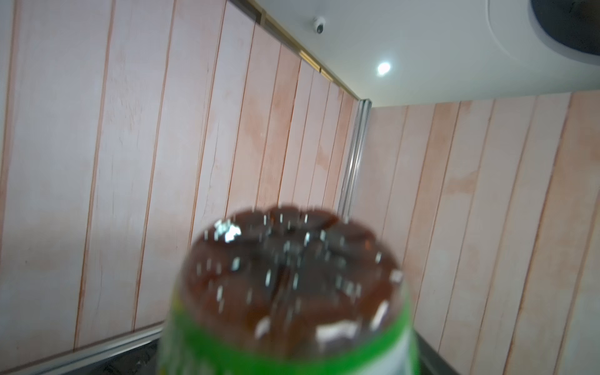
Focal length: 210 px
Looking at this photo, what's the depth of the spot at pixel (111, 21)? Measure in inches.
11.1 in
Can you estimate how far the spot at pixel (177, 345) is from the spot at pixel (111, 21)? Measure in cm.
39.5 cm
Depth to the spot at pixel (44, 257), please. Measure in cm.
27.0 cm
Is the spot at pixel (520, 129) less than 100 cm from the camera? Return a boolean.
true
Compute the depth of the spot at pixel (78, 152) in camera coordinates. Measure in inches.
11.0 in
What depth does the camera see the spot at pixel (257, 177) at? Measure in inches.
19.4 in
